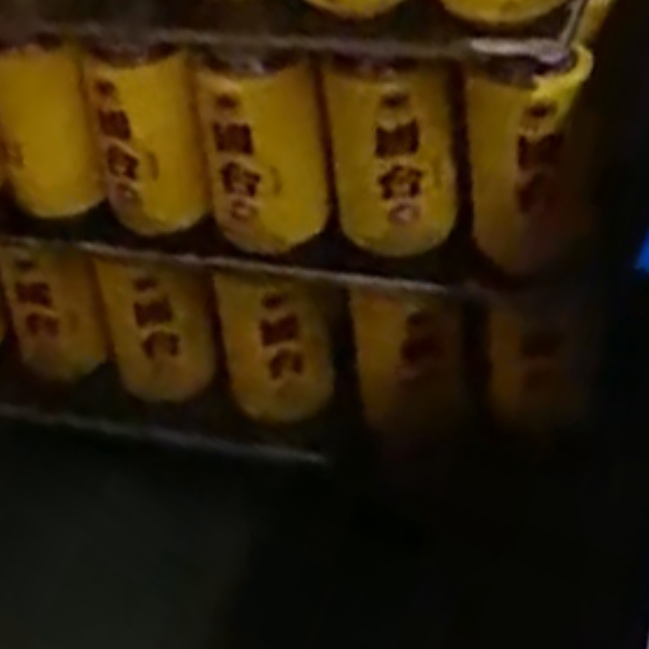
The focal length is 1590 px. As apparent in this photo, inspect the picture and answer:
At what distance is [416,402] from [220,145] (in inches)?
11.50

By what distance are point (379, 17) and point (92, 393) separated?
0.527 metres

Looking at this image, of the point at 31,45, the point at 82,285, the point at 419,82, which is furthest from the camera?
the point at 82,285

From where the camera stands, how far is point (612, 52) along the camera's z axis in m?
1.150

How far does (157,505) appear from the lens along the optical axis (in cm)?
144.6

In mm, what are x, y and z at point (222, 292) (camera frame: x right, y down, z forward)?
(-81, -25, 1262)

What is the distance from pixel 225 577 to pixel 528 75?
61.7 cm

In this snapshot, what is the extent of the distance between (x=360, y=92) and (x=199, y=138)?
0.437 ft

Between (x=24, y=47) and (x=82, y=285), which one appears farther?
(x=82, y=285)

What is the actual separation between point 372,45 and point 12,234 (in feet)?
1.387

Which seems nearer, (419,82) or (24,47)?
(419,82)

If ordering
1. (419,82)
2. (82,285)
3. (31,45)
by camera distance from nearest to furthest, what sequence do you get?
(419,82)
(31,45)
(82,285)

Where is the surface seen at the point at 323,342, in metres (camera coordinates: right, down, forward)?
(-0.001, 0.013, 1.266)

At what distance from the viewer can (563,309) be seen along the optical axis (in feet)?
3.854

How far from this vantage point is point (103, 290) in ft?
4.379

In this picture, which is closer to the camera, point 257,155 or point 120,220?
point 257,155

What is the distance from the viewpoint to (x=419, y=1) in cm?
102.4

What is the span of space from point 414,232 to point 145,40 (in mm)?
240

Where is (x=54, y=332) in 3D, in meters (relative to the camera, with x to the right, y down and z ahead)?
(-0.237, 0.007, 1.388)

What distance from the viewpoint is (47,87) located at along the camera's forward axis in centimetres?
118.2

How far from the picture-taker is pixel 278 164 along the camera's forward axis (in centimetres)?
112.9

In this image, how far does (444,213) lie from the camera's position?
3.785ft

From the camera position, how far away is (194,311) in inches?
51.17
